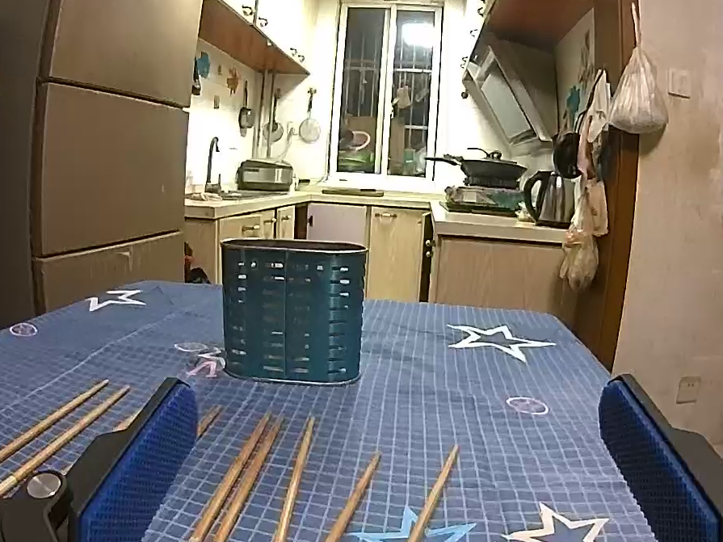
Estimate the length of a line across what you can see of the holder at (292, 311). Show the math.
Actual span ≈ 14.7 cm
Edges: (221, 306), (363, 314)
Span in pixels = √((363 − 221)² + (314 − 306)²) = 142 px
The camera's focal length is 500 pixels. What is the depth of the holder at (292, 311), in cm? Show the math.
Depth = focal length × actual span ÷ span in pixels = 500 × 14.7 ÷ 142 = 51.8 cm
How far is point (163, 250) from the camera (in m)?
1.24
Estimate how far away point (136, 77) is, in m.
1.03
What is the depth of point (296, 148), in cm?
355.8
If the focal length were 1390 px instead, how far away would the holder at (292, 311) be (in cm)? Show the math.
Depth = focal length × actual span ÷ span in pixels = 1390 × 14.7 ÷ 142 = 143.9 cm
